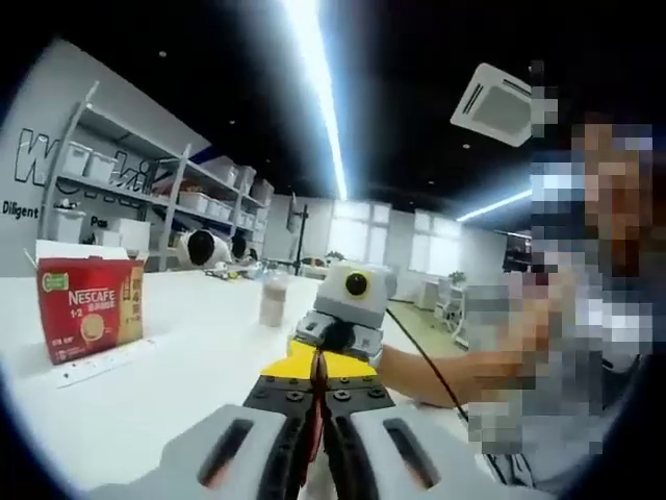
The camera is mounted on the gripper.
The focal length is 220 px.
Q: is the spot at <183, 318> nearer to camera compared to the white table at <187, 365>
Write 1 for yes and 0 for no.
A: 0
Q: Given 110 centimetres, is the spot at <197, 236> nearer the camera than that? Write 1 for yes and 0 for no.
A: 0
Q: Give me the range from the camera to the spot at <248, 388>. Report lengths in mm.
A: approximately 290 millimetres
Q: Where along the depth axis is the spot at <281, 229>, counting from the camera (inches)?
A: approximately 195 inches
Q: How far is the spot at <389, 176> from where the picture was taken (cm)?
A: approximately 376 centimetres
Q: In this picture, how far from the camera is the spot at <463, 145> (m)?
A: approximately 2.15 metres
